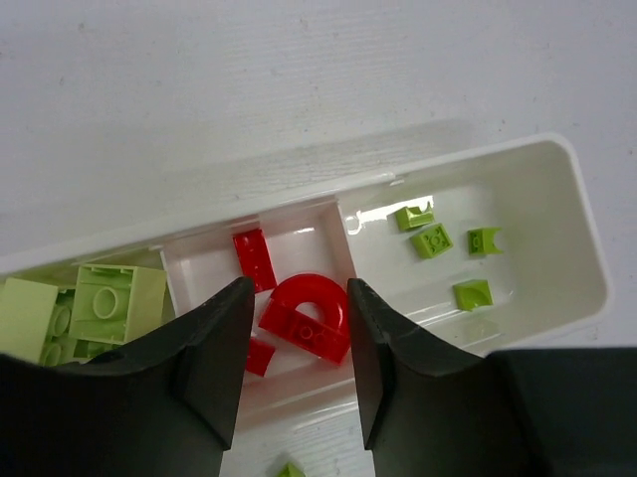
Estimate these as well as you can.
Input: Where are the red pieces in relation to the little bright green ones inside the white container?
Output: The red pieces are in the section next to the one holding the little bright green pieces.
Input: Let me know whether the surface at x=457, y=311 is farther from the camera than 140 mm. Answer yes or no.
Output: yes
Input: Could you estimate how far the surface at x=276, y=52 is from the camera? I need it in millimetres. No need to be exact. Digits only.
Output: 236
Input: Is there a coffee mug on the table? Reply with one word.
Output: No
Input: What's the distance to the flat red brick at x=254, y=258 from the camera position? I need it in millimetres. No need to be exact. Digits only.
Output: 205
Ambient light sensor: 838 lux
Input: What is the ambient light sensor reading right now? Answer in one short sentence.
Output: The ambient light sensor reads 838 lux.
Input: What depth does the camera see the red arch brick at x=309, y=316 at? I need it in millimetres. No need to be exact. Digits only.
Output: 214
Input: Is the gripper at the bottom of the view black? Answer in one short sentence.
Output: Yes, the gripper is black.
